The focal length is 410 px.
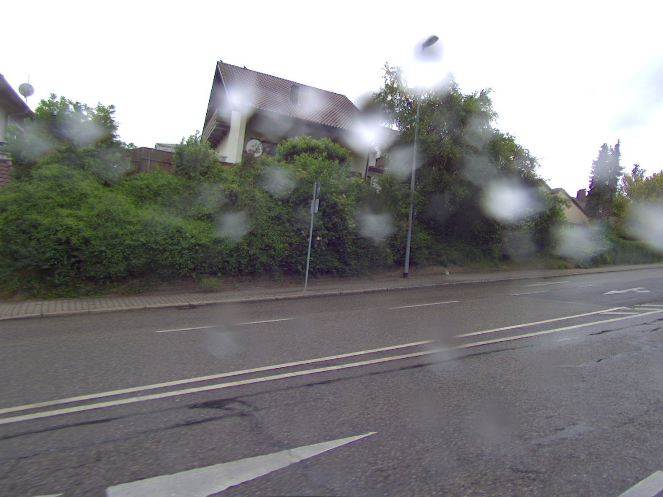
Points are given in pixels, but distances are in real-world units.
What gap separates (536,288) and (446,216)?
23.3 ft

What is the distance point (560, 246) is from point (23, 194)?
3304 centimetres

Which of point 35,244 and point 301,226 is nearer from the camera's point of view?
point 35,244

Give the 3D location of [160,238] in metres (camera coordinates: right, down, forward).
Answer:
(-5.13, -0.28, 11.97)

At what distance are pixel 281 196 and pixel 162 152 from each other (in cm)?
522

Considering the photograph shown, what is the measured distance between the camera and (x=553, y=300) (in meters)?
12.7

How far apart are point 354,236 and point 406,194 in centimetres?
336

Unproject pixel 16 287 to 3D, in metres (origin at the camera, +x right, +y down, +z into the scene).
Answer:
(-8.29, 0.98, 10.31)

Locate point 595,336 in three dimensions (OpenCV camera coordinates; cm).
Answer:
(479, 153, 770)

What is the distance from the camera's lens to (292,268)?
50.1 feet

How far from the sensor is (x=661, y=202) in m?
51.7

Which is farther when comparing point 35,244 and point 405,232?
point 405,232

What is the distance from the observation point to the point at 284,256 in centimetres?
1476

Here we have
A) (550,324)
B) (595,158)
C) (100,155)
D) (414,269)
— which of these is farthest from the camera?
(595,158)

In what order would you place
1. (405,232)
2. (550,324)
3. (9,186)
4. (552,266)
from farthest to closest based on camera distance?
(552,266), (405,232), (9,186), (550,324)

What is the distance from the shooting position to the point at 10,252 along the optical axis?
11.1m

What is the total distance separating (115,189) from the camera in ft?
44.6

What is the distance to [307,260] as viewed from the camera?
50.4 feet

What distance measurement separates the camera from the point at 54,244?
413 inches

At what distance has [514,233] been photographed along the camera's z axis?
24968 mm

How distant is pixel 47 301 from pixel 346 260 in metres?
10.3

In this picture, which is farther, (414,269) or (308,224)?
(414,269)

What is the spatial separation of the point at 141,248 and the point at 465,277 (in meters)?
13.7
